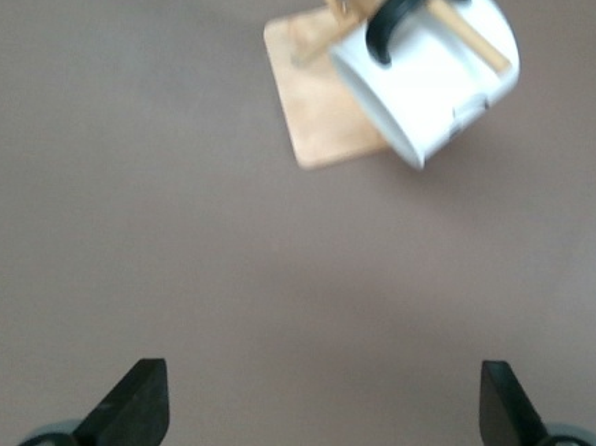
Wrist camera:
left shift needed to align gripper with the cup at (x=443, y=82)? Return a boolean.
false
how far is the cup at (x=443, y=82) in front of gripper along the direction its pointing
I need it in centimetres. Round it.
15 cm
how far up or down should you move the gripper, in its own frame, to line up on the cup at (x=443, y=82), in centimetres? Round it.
11 cm up
